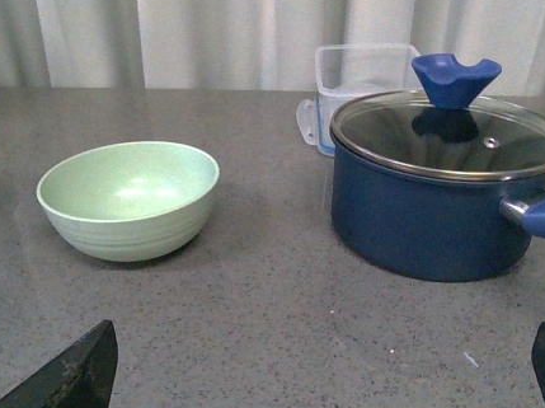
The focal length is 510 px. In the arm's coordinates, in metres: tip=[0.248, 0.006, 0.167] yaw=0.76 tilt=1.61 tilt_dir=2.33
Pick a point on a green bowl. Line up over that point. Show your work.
Green bowl: at (125, 201)
Spot straight below the gripper: below the picture
Error right in the picture ≈ -0.142 m
Error up in the picture ≈ 0.315 m
Picture right, in the arm's axes = (cos(yaw), sin(yaw)) = (cos(0.76), sin(0.76)) = (0.725, 0.689)
Picture up, in the arm's axes = (-sin(yaw), cos(yaw)) = (-0.689, 0.725)
Move = error right × picture right + error up × picture up = -0.142 × (0.725, 0.689) + 0.315 × (-0.689, 0.725) = (-0.320, 0.131) m
New position = tip + move = (0.248, 0.006) + (-0.320, 0.131) = (-0.072, 0.137) m
Distance to move = √((-0.320)² + 0.131²) = 0.346 m
Lined up to begin with (within 0.02 m)? 0.346 ≥ 0.02, so no
